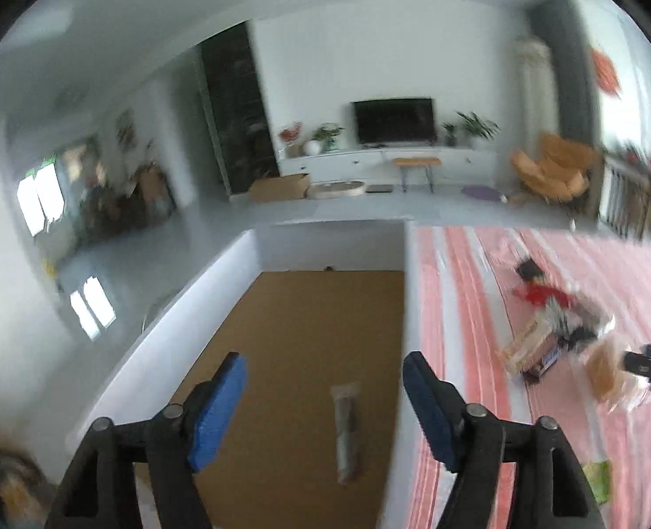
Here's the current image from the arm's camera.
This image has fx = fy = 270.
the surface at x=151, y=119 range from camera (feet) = 10.0
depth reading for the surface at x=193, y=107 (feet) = 10.9
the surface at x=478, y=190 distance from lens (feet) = 7.5
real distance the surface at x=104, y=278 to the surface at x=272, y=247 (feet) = 10.5
